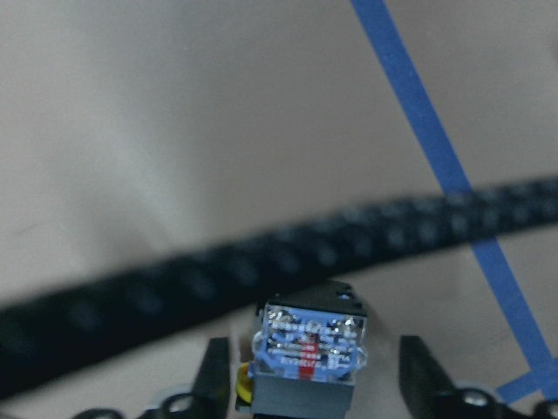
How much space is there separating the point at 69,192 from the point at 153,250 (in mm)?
36

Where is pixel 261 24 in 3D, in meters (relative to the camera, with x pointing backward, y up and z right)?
(-0.136, 0.063, -0.007)

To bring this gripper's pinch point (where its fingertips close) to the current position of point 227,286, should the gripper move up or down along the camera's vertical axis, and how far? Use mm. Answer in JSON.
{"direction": "up", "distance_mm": 28}

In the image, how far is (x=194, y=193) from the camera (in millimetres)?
148

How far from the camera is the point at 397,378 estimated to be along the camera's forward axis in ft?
0.54

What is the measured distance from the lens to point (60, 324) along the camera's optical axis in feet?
0.48

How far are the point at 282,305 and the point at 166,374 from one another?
6.7 centimetres

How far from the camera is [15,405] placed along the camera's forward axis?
16.3 centimetres

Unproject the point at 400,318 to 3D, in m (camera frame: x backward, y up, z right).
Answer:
(-0.160, -0.042, 0.047)

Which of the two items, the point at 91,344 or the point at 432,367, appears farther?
the point at 91,344

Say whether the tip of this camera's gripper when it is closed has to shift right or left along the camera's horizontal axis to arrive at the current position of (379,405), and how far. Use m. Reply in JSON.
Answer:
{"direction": "right", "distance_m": 0.028}

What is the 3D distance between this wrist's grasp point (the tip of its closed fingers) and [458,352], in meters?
0.06

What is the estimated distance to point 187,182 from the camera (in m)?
0.15

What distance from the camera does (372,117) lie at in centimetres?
14.4

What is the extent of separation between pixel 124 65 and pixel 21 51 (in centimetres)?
3.5

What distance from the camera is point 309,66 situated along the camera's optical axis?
140 millimetres

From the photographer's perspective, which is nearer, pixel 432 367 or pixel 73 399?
pixel 432 367

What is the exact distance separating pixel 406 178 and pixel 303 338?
6.8cm

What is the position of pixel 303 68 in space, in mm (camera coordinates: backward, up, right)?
(-140, 49, 8)

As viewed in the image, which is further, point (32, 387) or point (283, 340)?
point (32, 387)

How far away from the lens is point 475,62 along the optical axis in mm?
141

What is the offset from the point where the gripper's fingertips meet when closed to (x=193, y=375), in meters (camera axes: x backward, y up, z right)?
(-0.003, -0.009, -0.048)

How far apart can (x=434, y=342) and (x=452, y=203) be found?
0.186 feet

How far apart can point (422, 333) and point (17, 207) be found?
0.16 m

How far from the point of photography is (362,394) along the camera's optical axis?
167mm
